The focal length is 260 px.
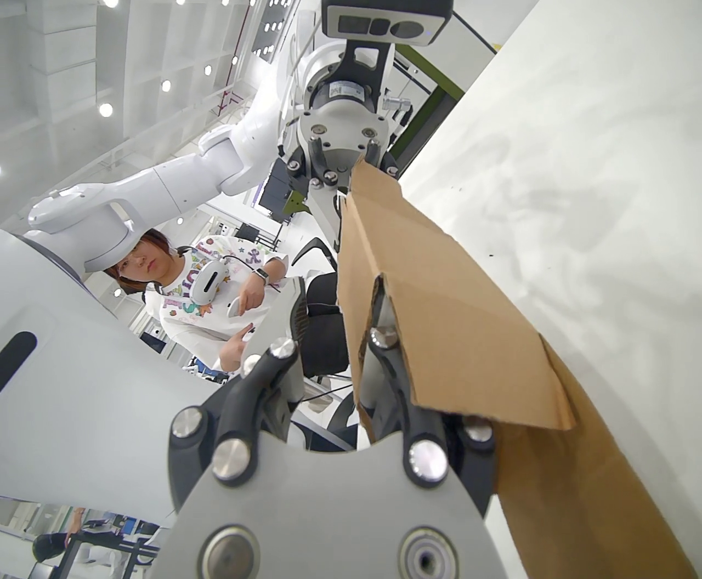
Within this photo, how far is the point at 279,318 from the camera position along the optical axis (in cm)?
10.1

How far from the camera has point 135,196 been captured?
41.4cm

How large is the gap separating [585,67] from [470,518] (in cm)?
38.6

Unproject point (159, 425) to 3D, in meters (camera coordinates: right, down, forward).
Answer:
(-0.248, 0.202, 0.330)

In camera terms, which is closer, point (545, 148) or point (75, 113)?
point (545, 148)

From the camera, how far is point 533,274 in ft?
0.756

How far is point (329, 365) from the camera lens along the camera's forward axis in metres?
0.807

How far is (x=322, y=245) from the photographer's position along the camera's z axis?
3.270ft

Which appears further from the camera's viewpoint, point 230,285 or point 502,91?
point 230,285

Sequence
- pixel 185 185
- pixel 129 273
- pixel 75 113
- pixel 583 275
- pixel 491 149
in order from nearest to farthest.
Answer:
pixel 583 275
pixel 491 149
pixel 185 185
pixel 129 273
pixel 75 113

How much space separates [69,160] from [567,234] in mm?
5770

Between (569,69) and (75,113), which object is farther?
(75,113)

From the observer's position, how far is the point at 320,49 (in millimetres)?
229

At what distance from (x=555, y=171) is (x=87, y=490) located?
2.033 ft

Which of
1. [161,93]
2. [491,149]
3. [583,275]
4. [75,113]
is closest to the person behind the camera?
[583,275]

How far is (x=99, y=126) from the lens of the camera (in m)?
3.818

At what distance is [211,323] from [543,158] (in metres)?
0.896

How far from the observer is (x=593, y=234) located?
19.6 centimetres

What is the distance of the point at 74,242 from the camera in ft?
1.206

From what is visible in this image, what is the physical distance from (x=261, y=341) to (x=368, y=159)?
15.4 centimetres

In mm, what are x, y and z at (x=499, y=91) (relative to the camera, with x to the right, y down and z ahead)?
(214, -252, 343)

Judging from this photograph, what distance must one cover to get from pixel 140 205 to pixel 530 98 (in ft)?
1.910

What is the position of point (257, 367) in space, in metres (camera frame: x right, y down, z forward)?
(-0.026, 0.028, 0.078)
